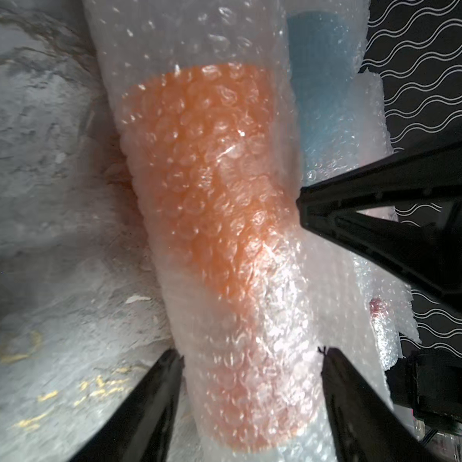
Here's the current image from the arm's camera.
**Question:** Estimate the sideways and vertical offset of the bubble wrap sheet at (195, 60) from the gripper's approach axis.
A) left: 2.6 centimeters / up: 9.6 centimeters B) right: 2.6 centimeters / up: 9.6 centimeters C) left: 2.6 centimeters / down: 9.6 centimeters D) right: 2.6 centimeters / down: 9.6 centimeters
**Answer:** A) left: 2.6 centimeters / up: 9.6 centimeters

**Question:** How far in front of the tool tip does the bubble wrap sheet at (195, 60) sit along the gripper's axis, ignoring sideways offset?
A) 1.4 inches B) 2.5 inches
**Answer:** B) 2.5 inches

